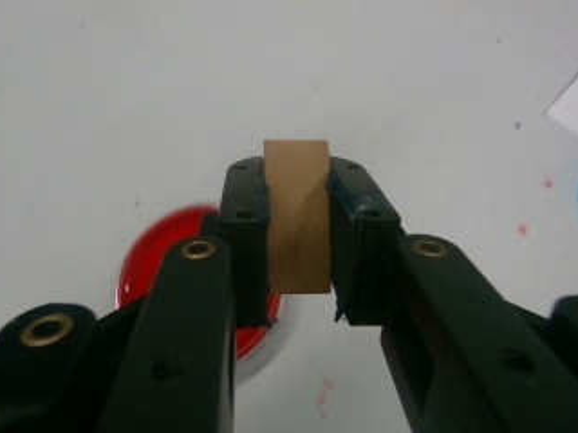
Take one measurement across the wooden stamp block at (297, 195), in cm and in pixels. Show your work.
Actual size ≈ 3.9 cm
Opposite edges: (297, 141), (297, 293)
Size in pixels = 293 - 141 = 152 px
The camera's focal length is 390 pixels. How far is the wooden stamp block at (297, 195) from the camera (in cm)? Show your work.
Depth = focal length × actual size / size in pixels = 390 × 3.9 / 152 = 10.0 cm
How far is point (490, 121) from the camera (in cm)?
20.9
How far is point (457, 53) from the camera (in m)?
0.226
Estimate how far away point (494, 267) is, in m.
0.184
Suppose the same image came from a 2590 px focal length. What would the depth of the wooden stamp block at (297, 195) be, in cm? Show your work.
Depth = focal length × actual size / size in pixels = 2590 × 3.9 / 152 = 66.5 cm
